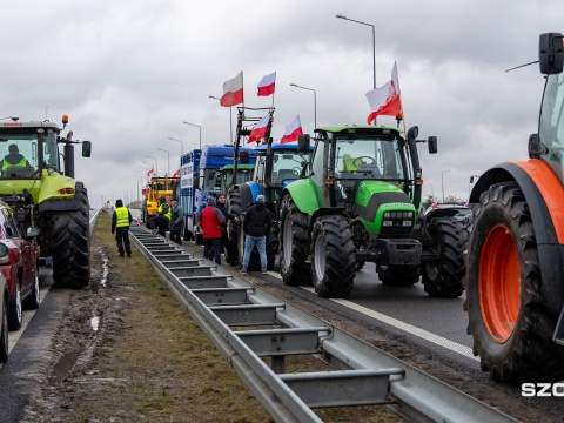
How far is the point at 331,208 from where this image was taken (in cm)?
1449

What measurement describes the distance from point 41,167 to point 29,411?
1020 centimetres

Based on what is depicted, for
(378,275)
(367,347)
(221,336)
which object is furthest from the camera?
(378,275)

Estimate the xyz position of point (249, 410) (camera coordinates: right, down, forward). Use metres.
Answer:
(-0.24, 1.48, 6.69)

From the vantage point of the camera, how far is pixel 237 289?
1088 cm

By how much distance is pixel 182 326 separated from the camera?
11.1 metres

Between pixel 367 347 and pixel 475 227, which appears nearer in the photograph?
pixel 367 347

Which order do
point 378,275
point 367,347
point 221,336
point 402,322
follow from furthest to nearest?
point 378,275 → point 402,322 → point 221,336 → point 367,347

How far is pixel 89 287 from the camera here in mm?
16234

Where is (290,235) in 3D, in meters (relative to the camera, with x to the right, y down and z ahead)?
(0.16, 0.44, 16.34)

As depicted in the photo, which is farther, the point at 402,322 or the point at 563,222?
the point at 402,322

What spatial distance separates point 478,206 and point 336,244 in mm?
5726

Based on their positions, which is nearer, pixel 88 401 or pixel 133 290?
pixel 88 401

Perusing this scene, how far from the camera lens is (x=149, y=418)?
6.57 meters

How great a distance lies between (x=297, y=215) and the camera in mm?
15609

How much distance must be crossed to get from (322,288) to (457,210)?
2444 millimetres

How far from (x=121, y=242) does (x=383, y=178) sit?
11.6m

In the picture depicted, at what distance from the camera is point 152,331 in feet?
35.1

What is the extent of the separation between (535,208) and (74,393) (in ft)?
13.0

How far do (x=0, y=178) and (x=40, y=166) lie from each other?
729 mm

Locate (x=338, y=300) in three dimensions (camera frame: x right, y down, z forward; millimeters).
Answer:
(877, 1366, 13859)

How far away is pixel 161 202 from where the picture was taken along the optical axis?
109 feet

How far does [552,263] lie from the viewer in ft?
21.6
